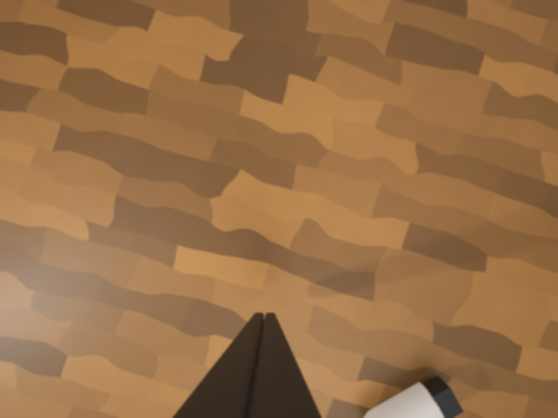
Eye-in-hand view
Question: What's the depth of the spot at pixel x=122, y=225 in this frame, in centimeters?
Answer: 16.7

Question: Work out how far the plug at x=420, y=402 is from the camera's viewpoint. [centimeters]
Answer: 15.5

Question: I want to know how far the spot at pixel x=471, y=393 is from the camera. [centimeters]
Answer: 17.1

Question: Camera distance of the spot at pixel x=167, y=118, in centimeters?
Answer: 16.7

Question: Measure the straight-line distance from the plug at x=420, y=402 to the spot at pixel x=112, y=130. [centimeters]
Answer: 22.2

